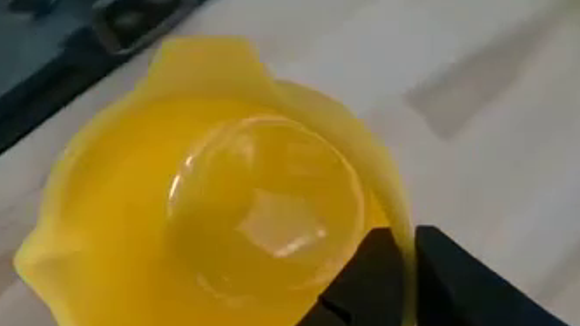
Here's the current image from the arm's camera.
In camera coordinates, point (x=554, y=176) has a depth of 28.0 cm.
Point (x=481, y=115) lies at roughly 28.5 cm from the camera.
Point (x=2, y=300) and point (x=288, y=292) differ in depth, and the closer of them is point (x=288, y=292).
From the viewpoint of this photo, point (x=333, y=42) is 28.9 cm away.
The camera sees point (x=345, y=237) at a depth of 12.8 cm.
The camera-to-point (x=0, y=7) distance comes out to 28.7 cm.
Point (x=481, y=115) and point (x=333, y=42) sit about 8.5 cm from each other.
